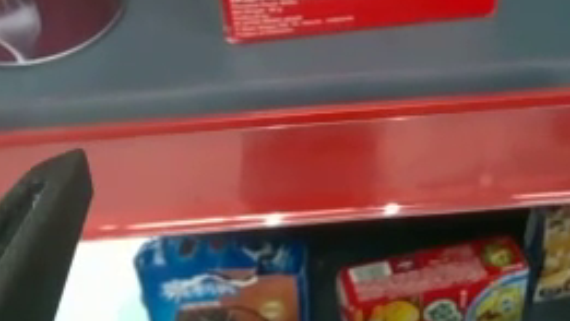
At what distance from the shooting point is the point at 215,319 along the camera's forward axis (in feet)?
1.944

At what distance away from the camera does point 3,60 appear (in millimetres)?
259

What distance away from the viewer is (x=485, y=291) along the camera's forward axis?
56.1 centimetres

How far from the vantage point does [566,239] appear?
1.873 feet

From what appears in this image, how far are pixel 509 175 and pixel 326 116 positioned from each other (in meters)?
0.066

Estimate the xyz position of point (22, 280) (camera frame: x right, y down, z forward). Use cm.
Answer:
(-3.6, 1.7, 10.0)

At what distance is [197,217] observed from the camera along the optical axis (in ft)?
0.816

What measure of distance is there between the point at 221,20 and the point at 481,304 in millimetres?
389

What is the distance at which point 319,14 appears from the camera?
0.253 metres

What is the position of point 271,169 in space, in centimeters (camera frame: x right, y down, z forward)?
(-0.4, 0.3, 24.3)

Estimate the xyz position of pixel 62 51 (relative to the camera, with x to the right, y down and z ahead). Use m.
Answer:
(-0.079, -0.038, 0.261)

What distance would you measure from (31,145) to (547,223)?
17.23 inches

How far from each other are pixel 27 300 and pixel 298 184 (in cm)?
15.0

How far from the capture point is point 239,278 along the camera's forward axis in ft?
1.856

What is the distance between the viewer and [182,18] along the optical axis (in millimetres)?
273

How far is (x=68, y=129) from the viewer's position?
24.1 centimetres

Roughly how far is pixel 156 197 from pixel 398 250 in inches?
15.15

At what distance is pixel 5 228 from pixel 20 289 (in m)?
0.011
